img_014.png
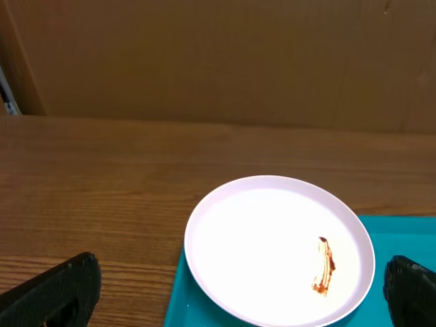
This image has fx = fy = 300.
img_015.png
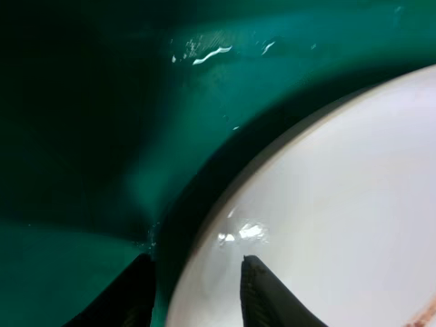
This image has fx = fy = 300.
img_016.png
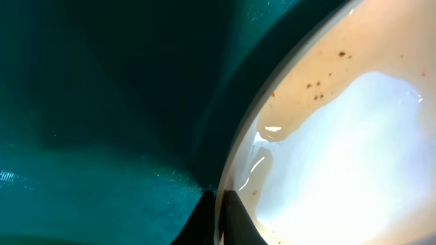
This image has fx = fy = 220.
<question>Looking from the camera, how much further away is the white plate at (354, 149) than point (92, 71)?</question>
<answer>Around 0.033 m</answer>
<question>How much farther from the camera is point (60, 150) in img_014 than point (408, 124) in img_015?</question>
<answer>0.419 m</answer>
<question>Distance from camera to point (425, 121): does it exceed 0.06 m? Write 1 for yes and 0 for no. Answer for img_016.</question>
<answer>1</answer>
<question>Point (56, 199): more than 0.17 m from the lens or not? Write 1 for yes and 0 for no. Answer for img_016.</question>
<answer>0</answer>
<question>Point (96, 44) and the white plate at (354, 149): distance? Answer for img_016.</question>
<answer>Around 0.112 m</answer>
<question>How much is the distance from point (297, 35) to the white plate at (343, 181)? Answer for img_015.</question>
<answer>Around 0.054 m</answer>
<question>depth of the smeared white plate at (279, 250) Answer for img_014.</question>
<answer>Around 0.304 m</answer>
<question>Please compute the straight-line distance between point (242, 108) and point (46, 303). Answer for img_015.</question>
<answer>Around 0.097 m</answer>
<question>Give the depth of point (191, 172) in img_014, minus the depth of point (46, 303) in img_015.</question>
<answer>0.357 m</answer>
